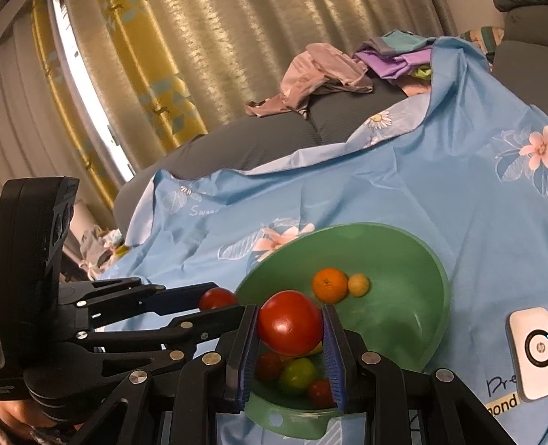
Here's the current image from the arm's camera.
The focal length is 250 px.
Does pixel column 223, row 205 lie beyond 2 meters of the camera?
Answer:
no
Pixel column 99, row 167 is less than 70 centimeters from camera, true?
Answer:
no
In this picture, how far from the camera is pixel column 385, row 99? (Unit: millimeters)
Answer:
around 558 millimeters
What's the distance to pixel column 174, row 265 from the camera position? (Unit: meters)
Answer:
around 0.470 meters
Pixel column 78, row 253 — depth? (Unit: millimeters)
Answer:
around 1294 millimeters
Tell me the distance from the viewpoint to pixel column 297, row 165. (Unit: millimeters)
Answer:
around 633 millimeters
